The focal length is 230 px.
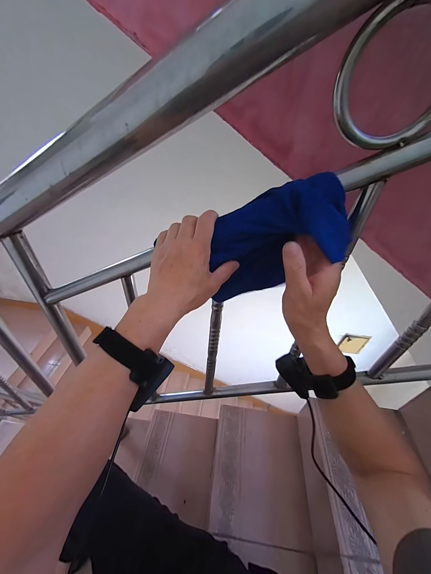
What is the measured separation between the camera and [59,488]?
180 mm

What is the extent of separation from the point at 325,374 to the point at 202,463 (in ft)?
2.315

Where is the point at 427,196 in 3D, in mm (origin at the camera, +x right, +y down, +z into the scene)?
(347, -149, 370)

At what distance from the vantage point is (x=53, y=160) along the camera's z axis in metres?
0.271

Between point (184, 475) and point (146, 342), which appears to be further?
point (184, 475)

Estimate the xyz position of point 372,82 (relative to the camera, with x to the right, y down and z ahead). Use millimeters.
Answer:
(207, -270, 298)

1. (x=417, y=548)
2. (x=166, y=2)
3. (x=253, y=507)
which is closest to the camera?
(x=417, y=548)

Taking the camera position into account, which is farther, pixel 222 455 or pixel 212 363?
pixel 222 455

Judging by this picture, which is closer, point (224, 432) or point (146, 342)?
point (146, 342)

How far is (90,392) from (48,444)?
0.146ft

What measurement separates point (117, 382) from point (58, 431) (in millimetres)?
56

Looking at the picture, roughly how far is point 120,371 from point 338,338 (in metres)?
2.833

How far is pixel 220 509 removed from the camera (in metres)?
0.585

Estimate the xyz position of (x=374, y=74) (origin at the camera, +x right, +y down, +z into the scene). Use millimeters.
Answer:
(207, -276, 293)

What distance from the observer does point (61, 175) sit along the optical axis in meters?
0.280

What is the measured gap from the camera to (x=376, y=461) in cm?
29.2

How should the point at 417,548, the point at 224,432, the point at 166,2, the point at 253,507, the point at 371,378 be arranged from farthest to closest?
the point at 224,432 > the point at 253,507 > the point at 371,378 > the point at 166,2 > the point at 417,548

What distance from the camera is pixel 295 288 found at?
0.866 feet

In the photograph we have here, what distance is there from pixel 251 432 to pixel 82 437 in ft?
2.174

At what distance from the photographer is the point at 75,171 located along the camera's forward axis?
0.914 feet

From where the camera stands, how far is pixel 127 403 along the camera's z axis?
234mm

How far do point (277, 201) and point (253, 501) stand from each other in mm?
756

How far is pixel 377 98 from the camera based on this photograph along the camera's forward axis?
0.303 meters
